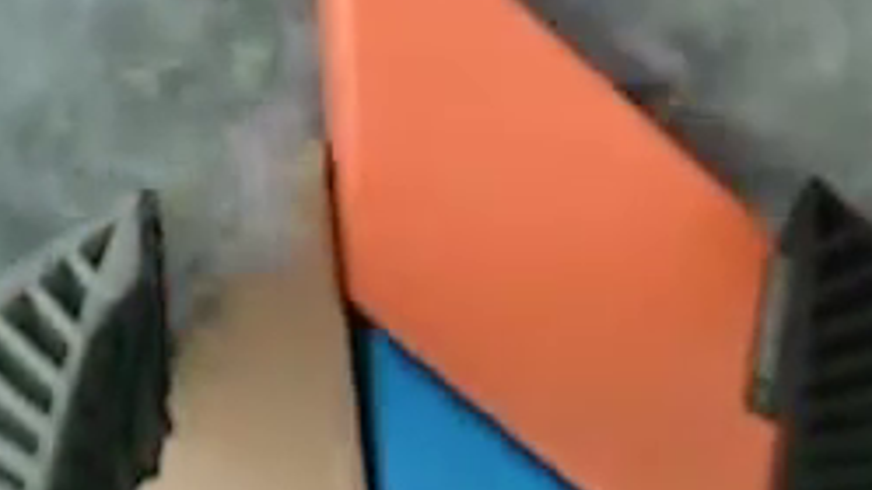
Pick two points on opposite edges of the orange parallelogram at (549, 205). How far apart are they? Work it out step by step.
True size ≈ 2.6 cm
Edge pixels: (413, 356), (636, 110)
Size in the image = sqrt((636 - 413)^2 + (356 - 110)^2) = 332 px
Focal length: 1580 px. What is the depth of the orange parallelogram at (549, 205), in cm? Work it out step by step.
Depth = focal length * true size / size in the image = 1580 * 2.6 / 332 = 12.4 cm
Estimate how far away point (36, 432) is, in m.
0.098
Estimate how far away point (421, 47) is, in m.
0.122
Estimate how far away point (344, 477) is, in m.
0.131
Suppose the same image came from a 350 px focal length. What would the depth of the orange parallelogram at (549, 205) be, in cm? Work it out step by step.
Depth = focal length * true size / size in the image = 350 * 2.6 / 332 = 2.7 cm
